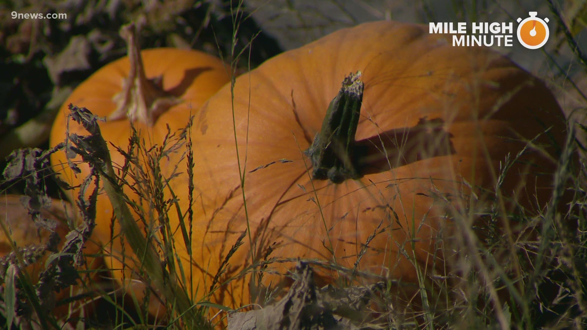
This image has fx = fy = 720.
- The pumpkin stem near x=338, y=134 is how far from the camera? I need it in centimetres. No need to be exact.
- 60 cm
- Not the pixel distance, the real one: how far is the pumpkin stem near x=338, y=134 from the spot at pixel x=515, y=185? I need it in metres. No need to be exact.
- 0.16 m
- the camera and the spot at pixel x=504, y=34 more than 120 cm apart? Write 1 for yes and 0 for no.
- 0
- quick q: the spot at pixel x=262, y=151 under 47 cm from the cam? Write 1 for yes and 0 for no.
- 0
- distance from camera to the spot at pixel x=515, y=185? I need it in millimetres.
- 613 mm
